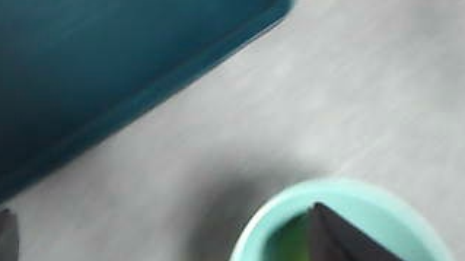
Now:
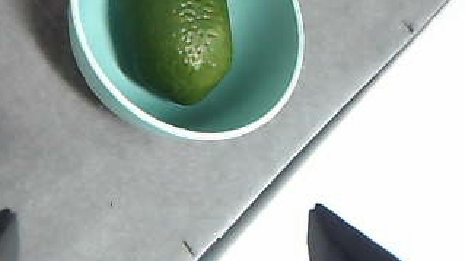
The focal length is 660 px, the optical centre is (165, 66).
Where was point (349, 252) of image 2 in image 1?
on the gripper
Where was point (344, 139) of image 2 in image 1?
out of view
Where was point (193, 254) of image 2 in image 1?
out of view
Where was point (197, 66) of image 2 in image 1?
out of view
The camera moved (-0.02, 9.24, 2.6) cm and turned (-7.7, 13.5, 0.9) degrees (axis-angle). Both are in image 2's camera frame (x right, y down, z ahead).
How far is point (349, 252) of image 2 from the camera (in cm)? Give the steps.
Match in image 1: it moves with the camera, so can't triangulate
Estimated depth ≈ 10.0 cm
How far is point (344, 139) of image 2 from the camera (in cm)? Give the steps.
Match in image 1: out of view, so can't triangulate
Estimated depth ≈ 39.3 cm
